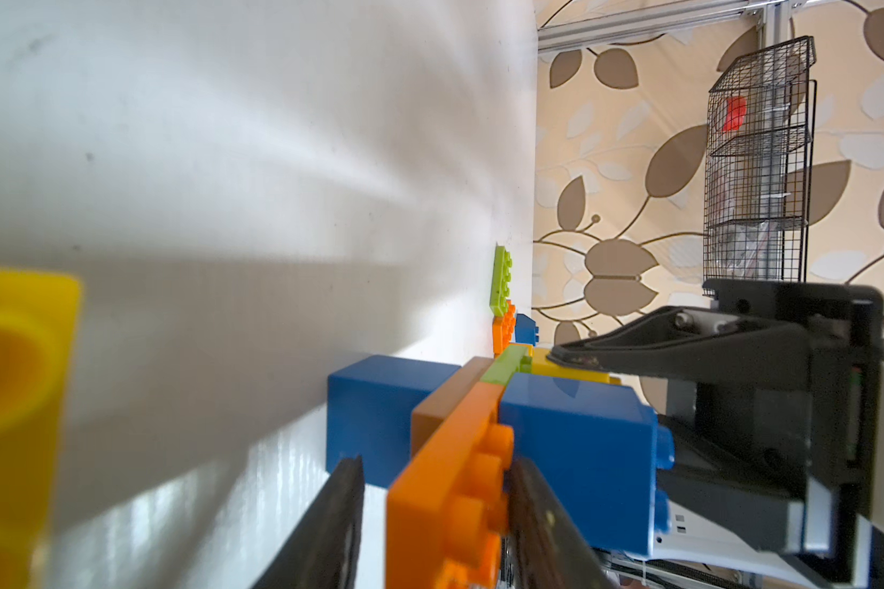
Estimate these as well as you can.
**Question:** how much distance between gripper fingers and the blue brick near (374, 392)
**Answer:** 0.033 meters in a straight line.

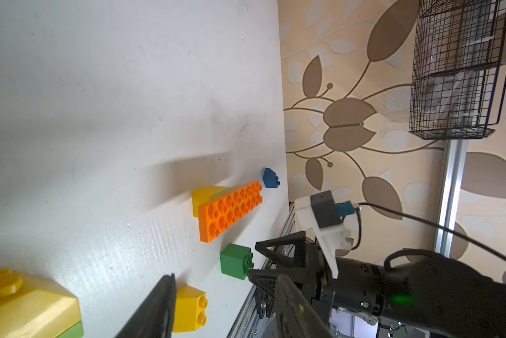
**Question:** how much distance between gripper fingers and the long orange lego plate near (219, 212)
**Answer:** 0.094 meters in a straight line.

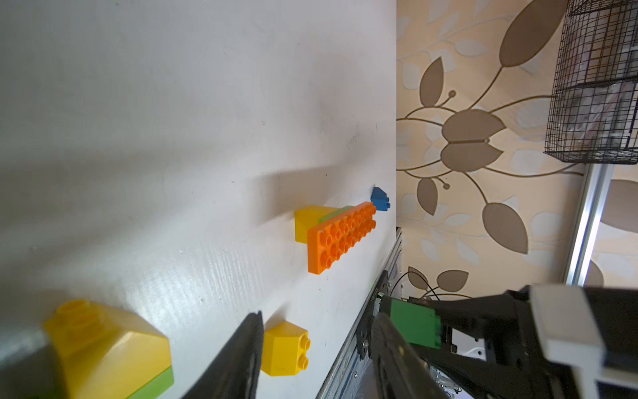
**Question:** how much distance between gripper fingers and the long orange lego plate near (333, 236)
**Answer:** 0.084 meters in a straight line.

